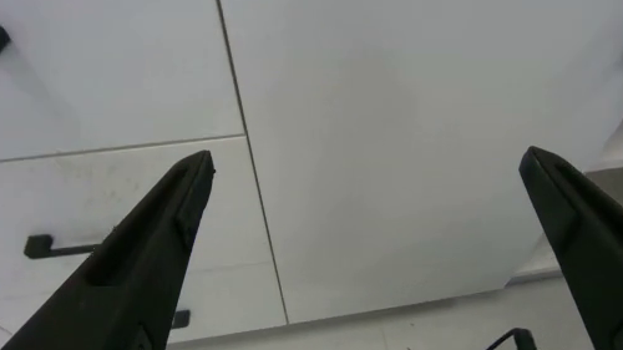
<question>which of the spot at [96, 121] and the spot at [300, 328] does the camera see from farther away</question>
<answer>the spot at [300, 328]</answer>
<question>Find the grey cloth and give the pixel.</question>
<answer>no grey cloth in view</answer>
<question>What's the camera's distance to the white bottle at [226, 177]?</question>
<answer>no white bottle in view</answer>
